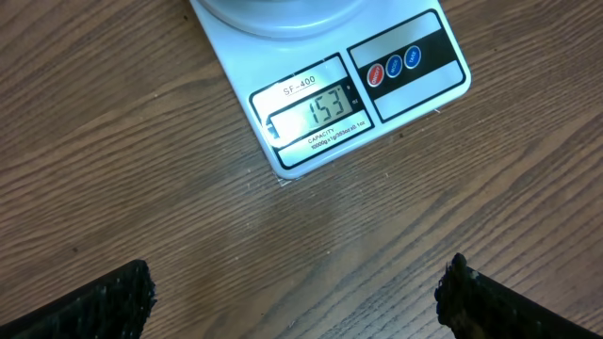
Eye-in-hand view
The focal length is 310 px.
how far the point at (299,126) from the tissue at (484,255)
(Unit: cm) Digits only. Not in the image.
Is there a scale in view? Yes.
